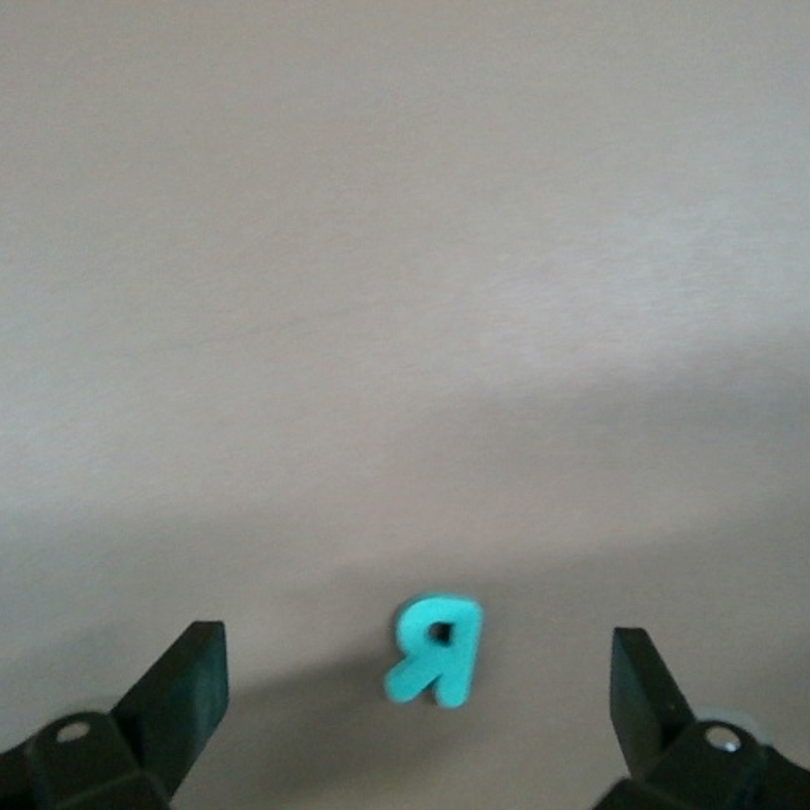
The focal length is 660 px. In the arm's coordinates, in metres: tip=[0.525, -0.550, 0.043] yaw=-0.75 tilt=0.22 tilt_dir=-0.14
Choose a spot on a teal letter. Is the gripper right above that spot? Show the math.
Teal letter: pixel (436, 652)
Going straight down, the gripper lands at: (405, 615)
Offset right in the image ≈ 0.009 m
Offset up in the image ≈ -0.012 m
Image right, in the arm's axes = (cos(yaw), sin(yaw)) = (cos(-0.75), sin(-0.75)) = (0.732, -0.682)
Image up, in the arm's axes = (-sin(yaw), cos(yaw)) = (0.682, 0.732)
Move = offset right · image right + offset up · image up = 0.009 · (0.732, -0.682) + (-0.012) · (0.682, 0.732) = (-0.002, -0.015) m
Target = tip + move = (0.525, -0.550) + (-0.002, -0.015) = (0.523, -0.565) m
Length of the move = √((-0.002)² + (-0.015)²) = 0.015 m
Lined up (within 0.02 m)? 0.015 < 0.02, so yes
